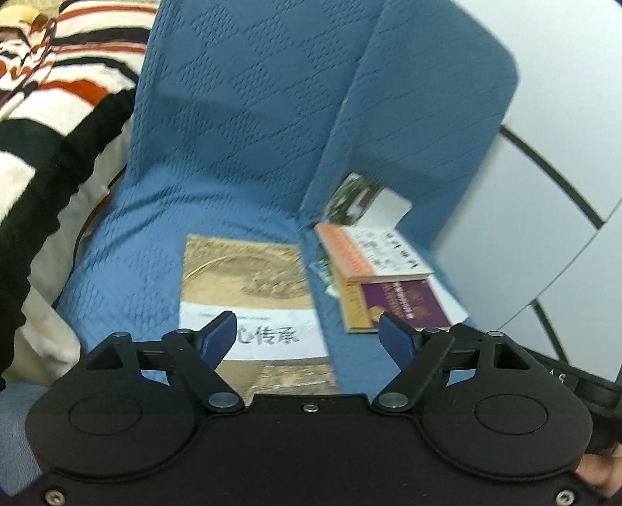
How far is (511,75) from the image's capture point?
43.3cm

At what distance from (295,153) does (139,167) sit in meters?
0.301

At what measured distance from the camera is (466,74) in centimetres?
42.9

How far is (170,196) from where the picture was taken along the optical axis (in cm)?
49.5

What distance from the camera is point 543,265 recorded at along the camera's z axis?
492 mm

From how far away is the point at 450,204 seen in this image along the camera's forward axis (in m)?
0.634

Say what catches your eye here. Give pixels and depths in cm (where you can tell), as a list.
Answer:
- gold book [249, 280]: 42.4 cm
- striped blanket [58, 97]

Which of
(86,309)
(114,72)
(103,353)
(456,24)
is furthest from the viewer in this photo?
(114,72)

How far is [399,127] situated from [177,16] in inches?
17.38

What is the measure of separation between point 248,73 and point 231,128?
10.6cm

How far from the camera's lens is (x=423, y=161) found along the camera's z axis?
0.548 metres

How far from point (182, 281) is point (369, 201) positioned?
406mm

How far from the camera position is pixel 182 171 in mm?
519

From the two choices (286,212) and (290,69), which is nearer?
(290,69)

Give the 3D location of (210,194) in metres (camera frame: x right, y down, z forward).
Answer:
(-0.187, -0.099, 0.537)

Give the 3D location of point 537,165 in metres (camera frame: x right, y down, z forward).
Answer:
(0.537, -0.187, 0.499)

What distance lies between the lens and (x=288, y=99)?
0.457m
